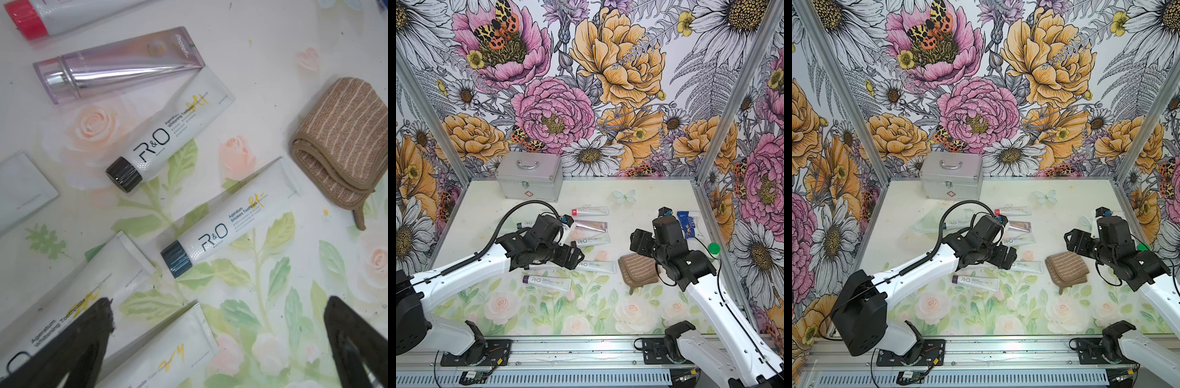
**How far must I push the gripper forward so the fingertips line up with the toothpaste tube at 229,221? Tell me briefly.**
12.0 centimetres from the fingertips.

**Is the gripper pointing at the toothpaste tube at 229,221 tightly enough, meaning within 1.9 centimetres? True or false?**
False.

